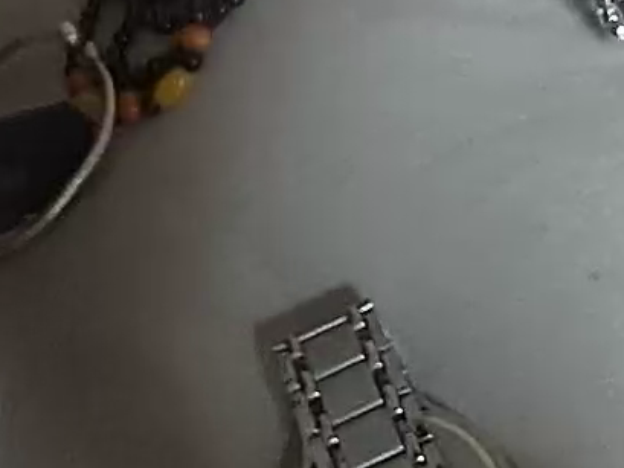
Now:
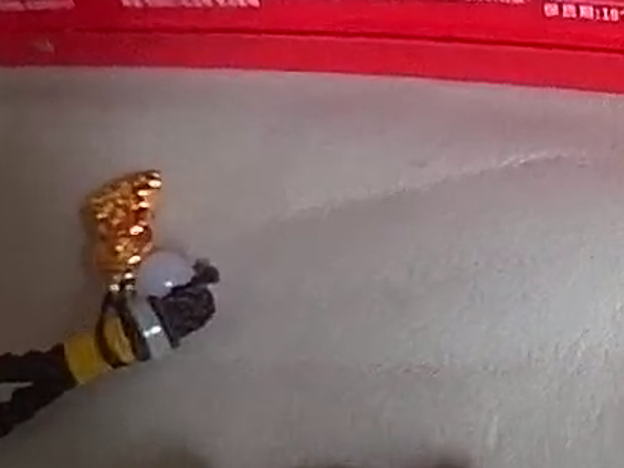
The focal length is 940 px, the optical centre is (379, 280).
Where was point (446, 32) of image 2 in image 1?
out of view
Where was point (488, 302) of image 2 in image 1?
out of view
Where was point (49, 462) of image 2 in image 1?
out of view
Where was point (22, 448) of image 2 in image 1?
out of view
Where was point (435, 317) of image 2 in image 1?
out of view
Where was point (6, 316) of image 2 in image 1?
out of view
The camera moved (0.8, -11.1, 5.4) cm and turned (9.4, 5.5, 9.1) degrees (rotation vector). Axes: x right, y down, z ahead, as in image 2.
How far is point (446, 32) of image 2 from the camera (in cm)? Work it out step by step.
In image 1: out of view, so can't triangulate
Depth ≈ 15.8 cm
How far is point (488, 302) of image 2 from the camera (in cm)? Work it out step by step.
In image 1: out of view, so can't triangulate
Depth ≈ 14.6 cm
